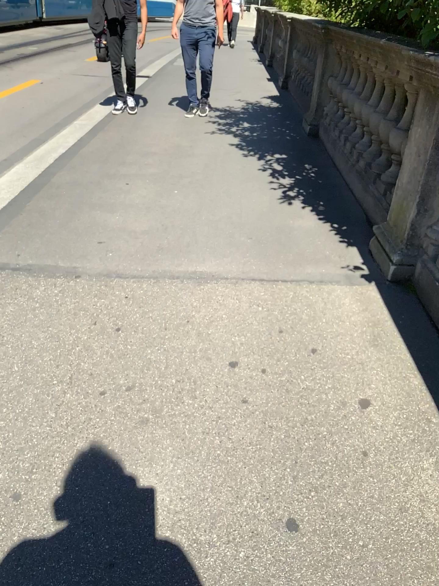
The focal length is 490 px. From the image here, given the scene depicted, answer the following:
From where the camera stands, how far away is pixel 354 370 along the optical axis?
194 centimetres

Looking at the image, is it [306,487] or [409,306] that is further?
[409,306]

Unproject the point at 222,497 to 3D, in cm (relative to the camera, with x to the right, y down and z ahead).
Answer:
(0, 60, 142)

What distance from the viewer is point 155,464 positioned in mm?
1512

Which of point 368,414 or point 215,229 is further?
point 215,229

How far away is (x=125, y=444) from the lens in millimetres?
1578

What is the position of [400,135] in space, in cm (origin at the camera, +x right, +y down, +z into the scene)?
(113, -99, 308)

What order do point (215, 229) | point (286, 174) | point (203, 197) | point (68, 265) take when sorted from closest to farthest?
point (68, 265)
point (215, 229)
point (203, 197)
point (286, 174)

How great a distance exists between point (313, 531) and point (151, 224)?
220 centimetres

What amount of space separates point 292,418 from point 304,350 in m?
0.41

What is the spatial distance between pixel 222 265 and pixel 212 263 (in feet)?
0.18

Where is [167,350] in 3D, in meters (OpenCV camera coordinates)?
(-0.22, 0.24, 2.01)

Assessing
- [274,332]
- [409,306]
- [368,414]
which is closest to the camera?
[368,414]

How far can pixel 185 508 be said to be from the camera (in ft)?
4.54

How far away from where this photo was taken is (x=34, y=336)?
6.70ft

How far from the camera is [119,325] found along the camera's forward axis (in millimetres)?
2150

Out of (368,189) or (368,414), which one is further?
(368,189)

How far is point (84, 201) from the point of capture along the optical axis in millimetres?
3455

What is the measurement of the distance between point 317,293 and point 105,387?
1176 mm

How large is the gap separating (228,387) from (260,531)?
59 centimetres

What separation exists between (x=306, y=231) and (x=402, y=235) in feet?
2.33

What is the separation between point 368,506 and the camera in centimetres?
141

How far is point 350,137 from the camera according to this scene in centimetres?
400
